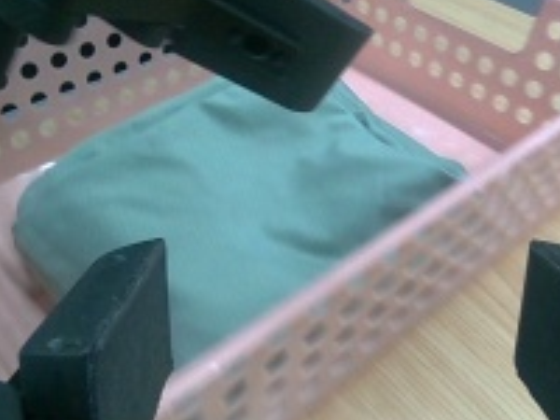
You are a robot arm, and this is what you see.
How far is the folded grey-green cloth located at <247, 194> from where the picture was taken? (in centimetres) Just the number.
28.2
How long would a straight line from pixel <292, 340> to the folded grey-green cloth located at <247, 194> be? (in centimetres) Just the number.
12.4
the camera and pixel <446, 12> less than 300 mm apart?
no
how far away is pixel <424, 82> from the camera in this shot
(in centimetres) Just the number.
36.2
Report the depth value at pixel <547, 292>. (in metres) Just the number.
0.090
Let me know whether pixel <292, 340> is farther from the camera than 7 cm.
yes
